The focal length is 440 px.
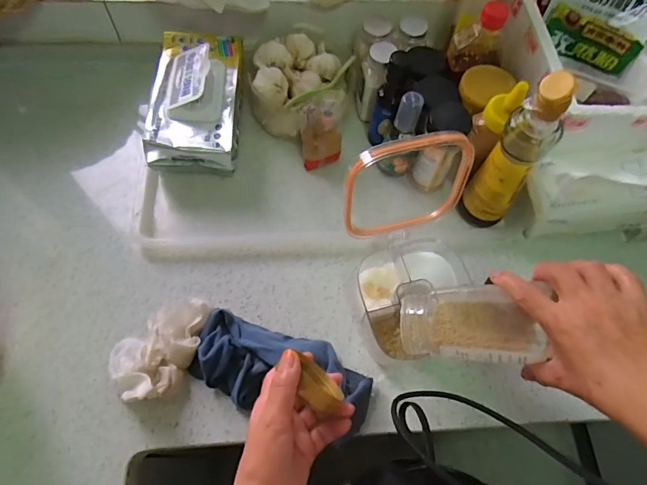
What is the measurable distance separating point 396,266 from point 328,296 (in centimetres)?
9.6

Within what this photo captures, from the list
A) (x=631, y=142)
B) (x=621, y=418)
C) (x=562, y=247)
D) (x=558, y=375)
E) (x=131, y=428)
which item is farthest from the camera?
(x=562, y=247)

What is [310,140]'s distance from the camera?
0.619 meters

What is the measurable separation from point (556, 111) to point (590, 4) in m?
0.269

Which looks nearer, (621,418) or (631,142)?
(621,418)

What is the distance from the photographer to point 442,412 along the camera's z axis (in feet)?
1.733

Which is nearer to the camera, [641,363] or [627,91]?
[641,363]

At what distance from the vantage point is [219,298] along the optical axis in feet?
1.886

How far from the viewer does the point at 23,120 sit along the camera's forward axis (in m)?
0.680

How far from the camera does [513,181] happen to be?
53.3 cm

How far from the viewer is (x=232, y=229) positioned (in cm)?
62.0

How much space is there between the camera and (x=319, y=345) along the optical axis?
0.535m

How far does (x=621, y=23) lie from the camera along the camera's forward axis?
592 mm

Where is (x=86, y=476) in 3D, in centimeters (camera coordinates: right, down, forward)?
(-25.7, 25.5, 48.3)

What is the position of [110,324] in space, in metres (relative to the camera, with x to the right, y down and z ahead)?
(-0.266, 0.103, 0.555)

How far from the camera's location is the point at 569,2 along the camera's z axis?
23.75 inches

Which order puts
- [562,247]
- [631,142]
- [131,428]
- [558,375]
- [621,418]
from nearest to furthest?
1. [621,418]
2. [558,375]
3. [131,428]
4. [631,142]
5. [562,247]

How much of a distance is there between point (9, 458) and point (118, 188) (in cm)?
34.9

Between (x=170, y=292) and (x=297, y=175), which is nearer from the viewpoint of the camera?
(x=170, y=292)

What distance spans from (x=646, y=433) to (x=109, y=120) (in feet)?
2.423

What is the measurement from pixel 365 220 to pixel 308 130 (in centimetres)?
14.9

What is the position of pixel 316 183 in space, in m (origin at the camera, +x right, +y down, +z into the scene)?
(-0.009, -0.085, 0.641)

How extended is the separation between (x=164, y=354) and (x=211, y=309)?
7.4 cm
